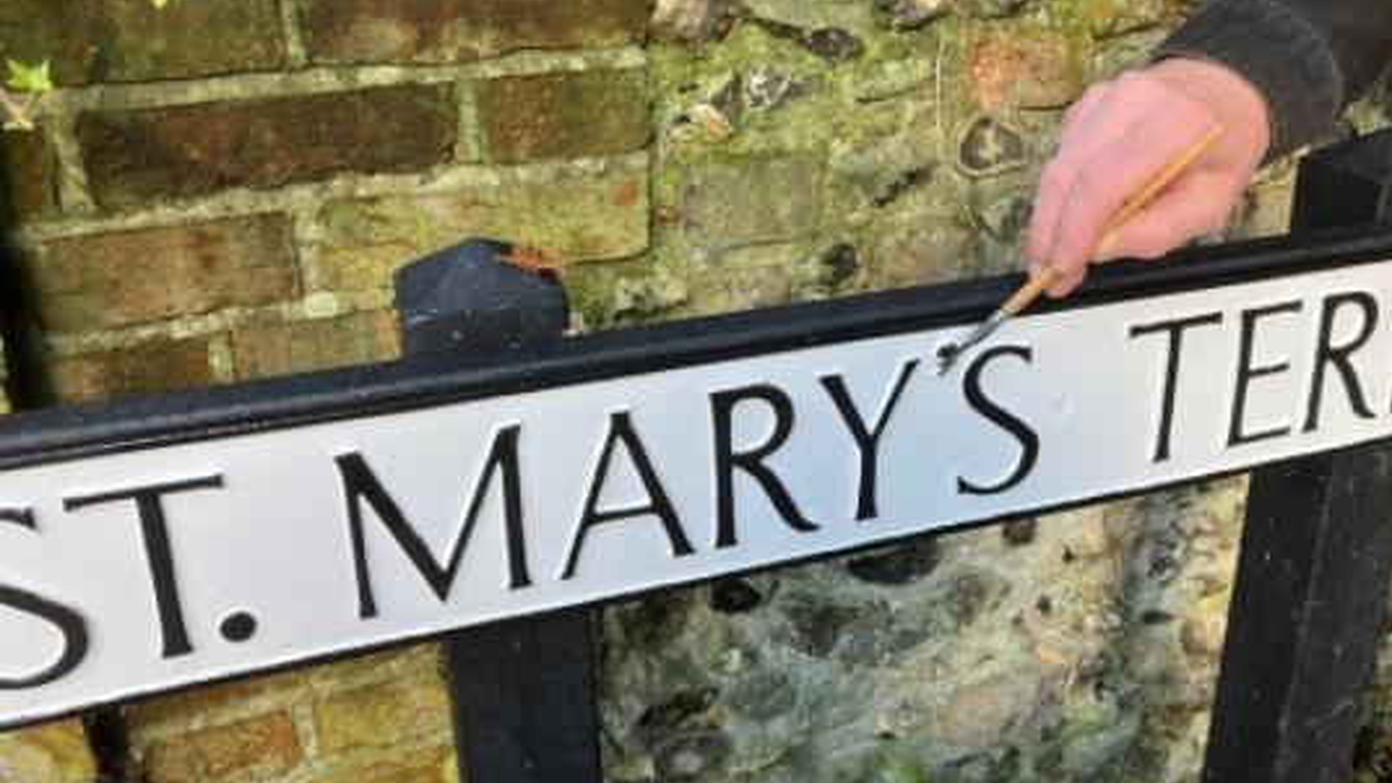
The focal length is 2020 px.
The paintbrush at (1049, 274) and the mossy brick at (264, 141): distance? Tell me briefly. Roughly 474 millimeters in a straight line.
Give me the range from the camera to the spot at pixel (313, 505). Tell me briefly. Maybe 852 millimeters.
Which has more distance from the camera: the paintbrush or the spot at pixel (120, 310)? Tell me briefly. The spot at pixel (120, 310) is deeper.
depth from camera for the mossy brick at (264, 141)
Tell me briefly. Close to 1143 millimeters.
